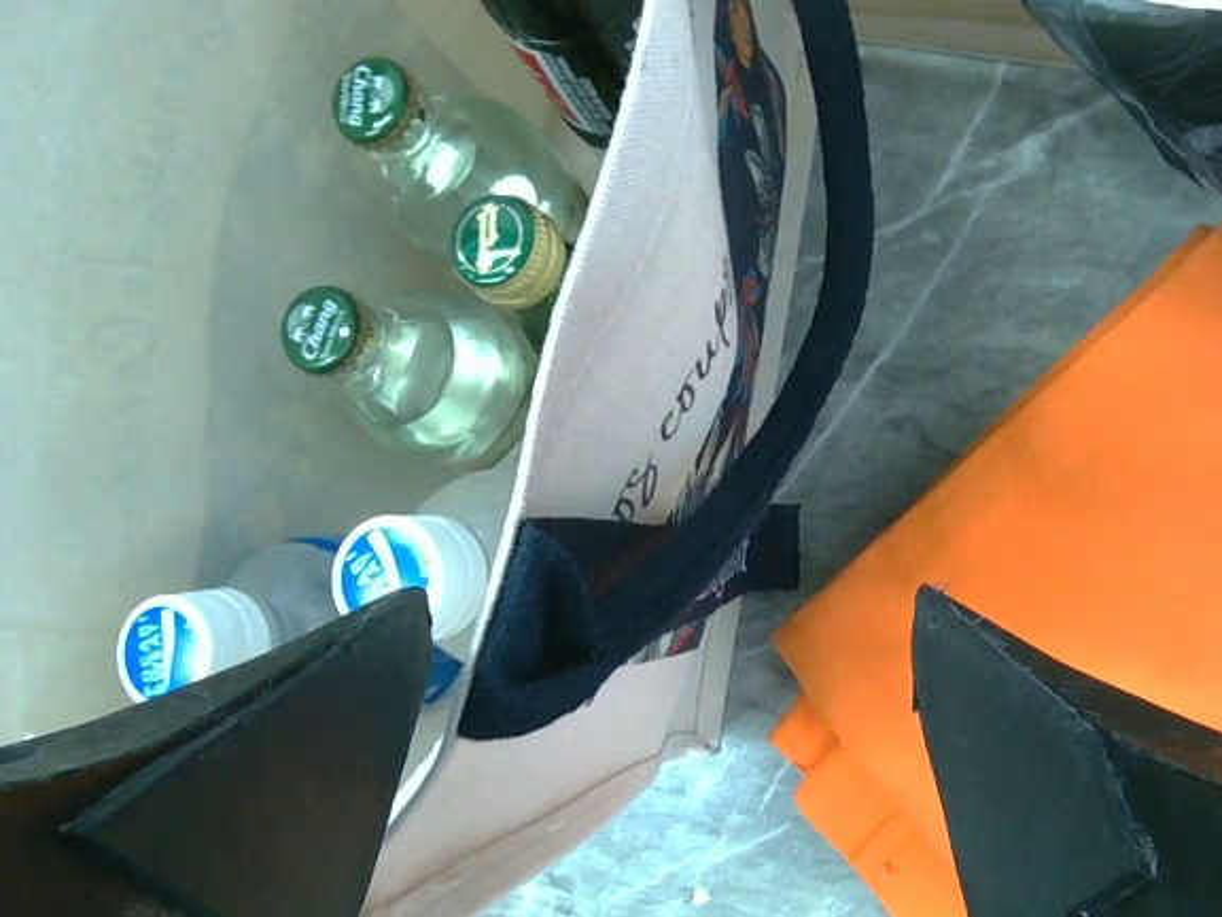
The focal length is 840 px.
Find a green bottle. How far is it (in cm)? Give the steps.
Location: (431, 370)
Endpoints: (379, 441), (429, 296)
Size in the image = √((429 - 379)² + (441 - 296)²) = 153 px
Real size ≈ 5.4 cm
Distance from the camera = focal length × real size / size in the image = 840 × 5.4 / 153 = 29.6 cm
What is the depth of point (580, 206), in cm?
31.4
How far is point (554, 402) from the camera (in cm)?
14.3
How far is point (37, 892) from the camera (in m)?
0.06
